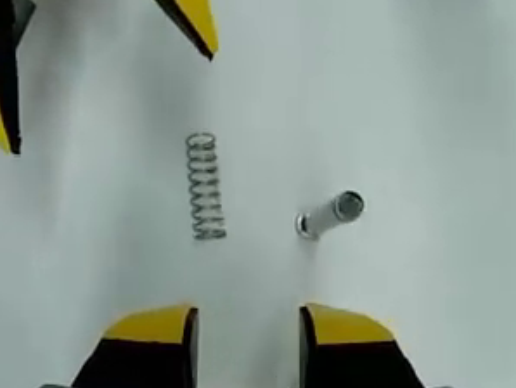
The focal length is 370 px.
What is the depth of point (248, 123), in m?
0.198
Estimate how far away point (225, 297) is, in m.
0.168
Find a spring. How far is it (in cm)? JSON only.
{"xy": [208, 220], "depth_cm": 17.9}
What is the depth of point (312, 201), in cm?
18.6
